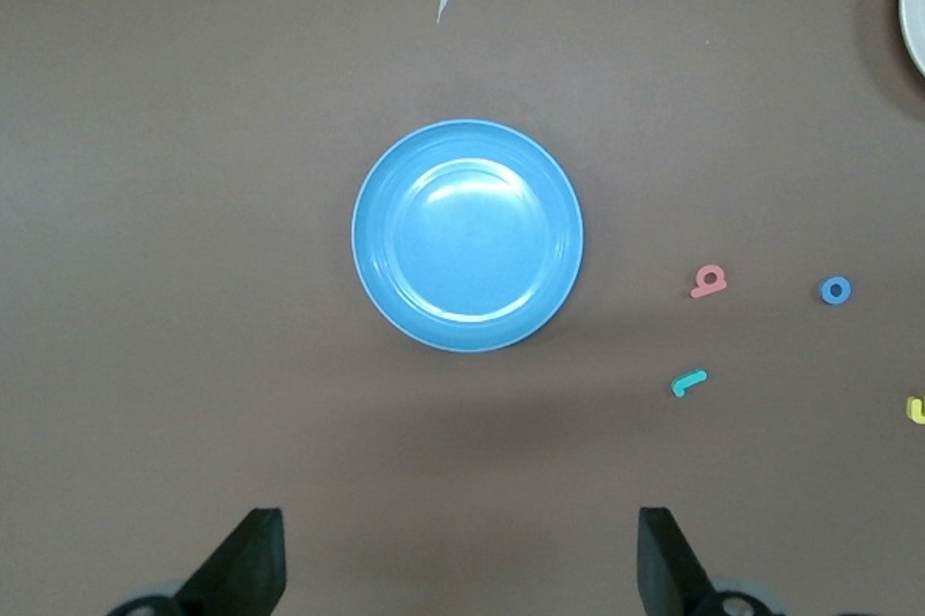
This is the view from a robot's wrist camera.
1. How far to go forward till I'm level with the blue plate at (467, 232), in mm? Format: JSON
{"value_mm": 374}
